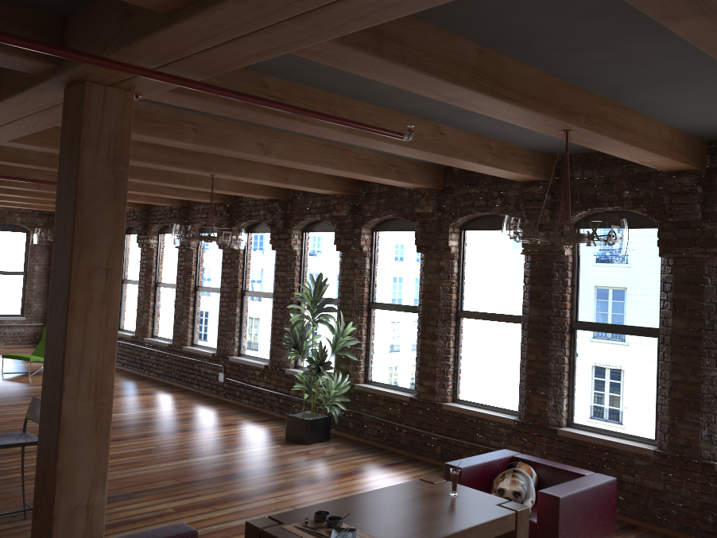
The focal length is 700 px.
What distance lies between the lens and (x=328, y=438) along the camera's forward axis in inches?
350

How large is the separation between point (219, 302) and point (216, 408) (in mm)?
1815

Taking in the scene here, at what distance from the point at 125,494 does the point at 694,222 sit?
5.58 metres

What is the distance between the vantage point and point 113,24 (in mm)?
3251

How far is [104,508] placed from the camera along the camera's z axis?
3.97m

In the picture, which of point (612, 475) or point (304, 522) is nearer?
point (304, 522)

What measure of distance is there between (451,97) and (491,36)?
0.41 metres

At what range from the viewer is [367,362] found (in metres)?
9.19

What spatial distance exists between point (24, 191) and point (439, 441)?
831 centimetres

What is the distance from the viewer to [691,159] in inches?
226

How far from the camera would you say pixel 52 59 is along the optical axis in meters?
3.67

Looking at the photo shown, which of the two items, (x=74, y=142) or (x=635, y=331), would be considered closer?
(x=74, y=142)

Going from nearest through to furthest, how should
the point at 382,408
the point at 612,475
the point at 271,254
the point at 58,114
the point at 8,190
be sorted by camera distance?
the point at 58,114
the point at 612,475
the point at 382,408
the point at 271,254
the point at 8,190

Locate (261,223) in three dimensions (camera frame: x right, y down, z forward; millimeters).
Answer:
(-1529, -714, 11060)

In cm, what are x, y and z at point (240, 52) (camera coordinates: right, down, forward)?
(-53, -98, 315)

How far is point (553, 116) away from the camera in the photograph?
4305 mm

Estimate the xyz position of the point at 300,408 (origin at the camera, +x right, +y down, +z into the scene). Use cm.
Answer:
(-81, 194, 990)

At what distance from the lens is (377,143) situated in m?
5.43

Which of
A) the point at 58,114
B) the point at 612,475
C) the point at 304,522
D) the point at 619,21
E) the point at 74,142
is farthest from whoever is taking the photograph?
the point at 612,475

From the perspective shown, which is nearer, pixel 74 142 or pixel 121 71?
pixel 121 71

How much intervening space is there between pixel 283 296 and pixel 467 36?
704 centimetres

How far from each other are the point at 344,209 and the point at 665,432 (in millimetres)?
4609

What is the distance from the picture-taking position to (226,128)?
610 centimetres
